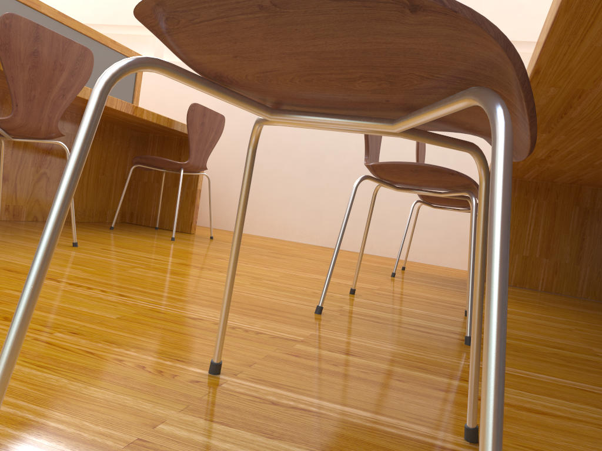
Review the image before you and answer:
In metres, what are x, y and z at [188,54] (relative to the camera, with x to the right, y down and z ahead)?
(-0.09, -0.13, 0.41)

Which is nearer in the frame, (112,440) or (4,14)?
(112,440)

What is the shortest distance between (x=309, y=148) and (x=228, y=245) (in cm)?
123

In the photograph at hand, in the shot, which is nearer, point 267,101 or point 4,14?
point 267,101

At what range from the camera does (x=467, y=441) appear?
648mm

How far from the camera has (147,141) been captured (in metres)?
3.15

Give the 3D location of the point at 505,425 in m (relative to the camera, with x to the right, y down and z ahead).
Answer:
(0.28, 0.28, 0.72)

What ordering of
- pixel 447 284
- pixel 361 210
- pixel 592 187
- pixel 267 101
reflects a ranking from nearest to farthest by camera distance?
pixel 267 101
pixel 447 284
pixel 592 187
pixel 361 210

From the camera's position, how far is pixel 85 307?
40.5 inches

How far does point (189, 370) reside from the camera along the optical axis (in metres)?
0.76

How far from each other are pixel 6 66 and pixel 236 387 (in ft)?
4.23

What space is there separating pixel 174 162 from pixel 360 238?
4.78 feet

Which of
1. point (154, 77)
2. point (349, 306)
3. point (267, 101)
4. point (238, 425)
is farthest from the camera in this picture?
point (154, 77)

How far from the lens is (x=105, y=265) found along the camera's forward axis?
1.56m

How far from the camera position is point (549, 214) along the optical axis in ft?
8.71

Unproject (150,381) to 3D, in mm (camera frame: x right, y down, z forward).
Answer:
(-200, 208, 694)

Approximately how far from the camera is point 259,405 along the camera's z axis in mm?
666

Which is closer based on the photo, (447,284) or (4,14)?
(4,14)

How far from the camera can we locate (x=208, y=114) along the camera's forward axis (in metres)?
2.67

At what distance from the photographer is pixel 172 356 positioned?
0.81m

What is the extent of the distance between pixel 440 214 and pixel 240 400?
2891mm

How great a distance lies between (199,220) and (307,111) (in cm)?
350

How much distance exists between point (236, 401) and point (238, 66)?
1.45 ft
